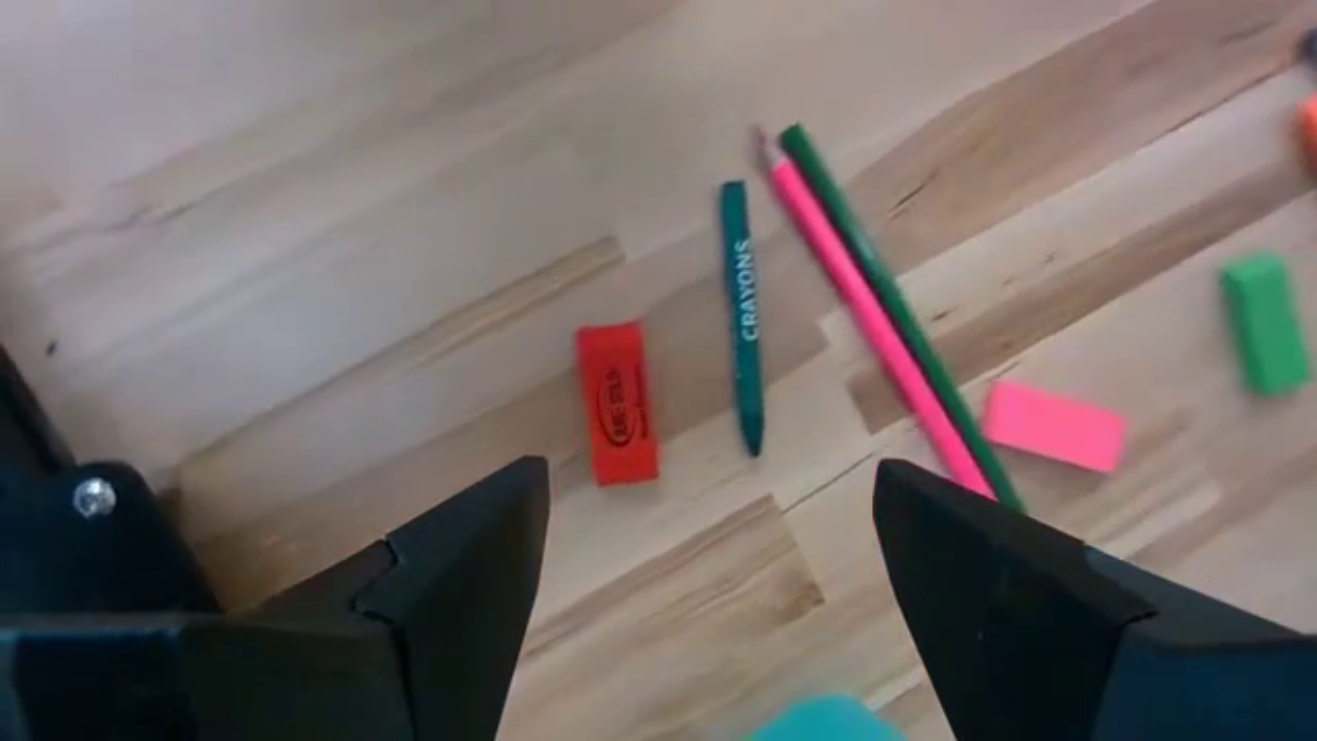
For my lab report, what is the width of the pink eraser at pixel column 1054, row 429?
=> About 2.4 centimeters
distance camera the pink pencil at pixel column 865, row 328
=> About 22.6 centimeters
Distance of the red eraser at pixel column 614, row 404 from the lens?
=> About 21.2 centimeters
